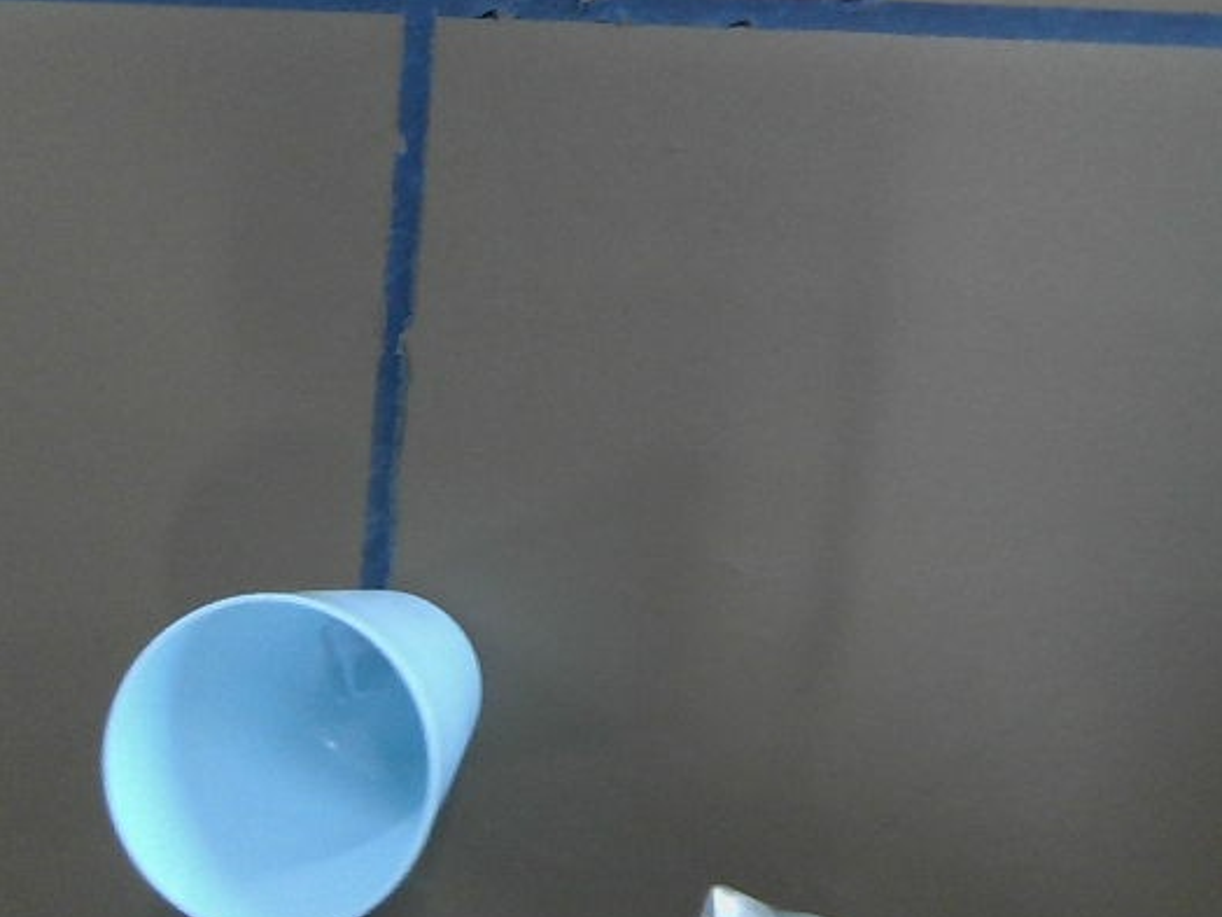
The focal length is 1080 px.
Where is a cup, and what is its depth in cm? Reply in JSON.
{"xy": [288, 731], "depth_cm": 30.9}
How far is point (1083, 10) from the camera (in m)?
0.31
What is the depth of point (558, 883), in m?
0.32
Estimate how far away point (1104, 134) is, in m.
0.31
